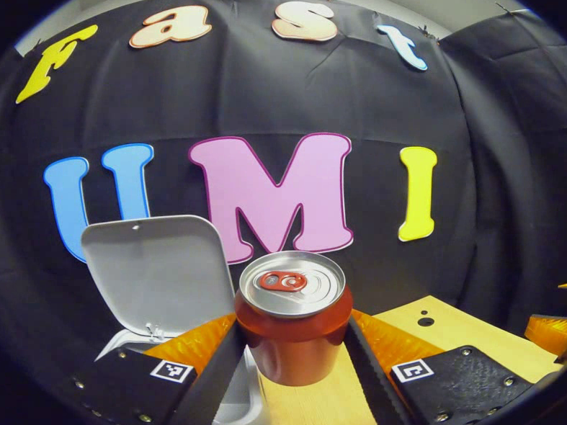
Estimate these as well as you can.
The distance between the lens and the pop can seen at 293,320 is 10 cm.
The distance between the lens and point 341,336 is 11 cm.
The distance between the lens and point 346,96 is 49 cm.
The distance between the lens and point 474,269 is 68 cm.
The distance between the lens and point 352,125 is 51 cm.
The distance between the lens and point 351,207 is 54 cm.
